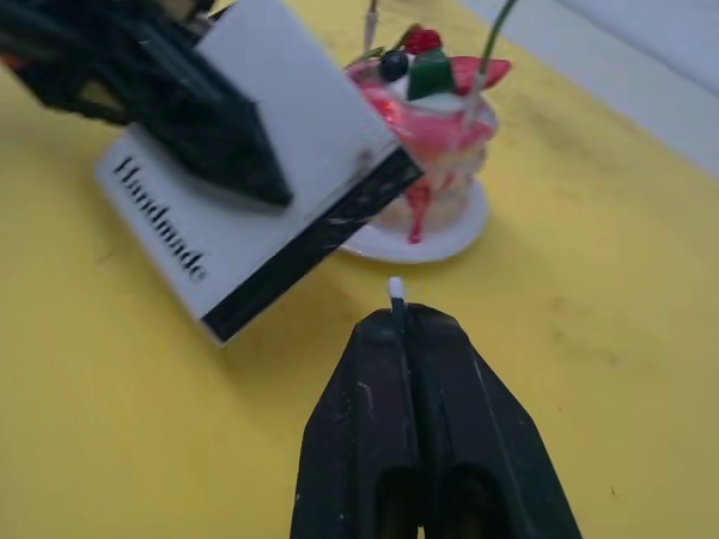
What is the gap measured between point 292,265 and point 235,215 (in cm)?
2.4

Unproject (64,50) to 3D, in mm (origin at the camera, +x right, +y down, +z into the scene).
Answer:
(-89, -66, 139)

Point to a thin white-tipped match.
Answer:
(395, 289)

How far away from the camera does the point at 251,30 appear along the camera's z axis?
0.14m

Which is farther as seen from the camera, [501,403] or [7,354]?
[7,354]

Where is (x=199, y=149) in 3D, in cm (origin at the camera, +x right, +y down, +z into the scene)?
(-4.7, -3.5, 13.6)

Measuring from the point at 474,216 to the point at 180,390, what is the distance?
0.17 meters

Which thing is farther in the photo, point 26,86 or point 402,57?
point 402,57

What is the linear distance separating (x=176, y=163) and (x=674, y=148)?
461mm

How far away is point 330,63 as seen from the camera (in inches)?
5.25

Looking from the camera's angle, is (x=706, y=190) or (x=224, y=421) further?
(x=706, y=190)

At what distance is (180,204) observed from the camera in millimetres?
148

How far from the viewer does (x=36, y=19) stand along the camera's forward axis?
0.13m

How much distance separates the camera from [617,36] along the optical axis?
0.64 meters

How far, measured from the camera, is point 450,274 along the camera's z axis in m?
0.24

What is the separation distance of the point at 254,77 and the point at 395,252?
0.11 metres

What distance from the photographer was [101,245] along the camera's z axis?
0.21 m

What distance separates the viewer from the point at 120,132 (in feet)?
0.85
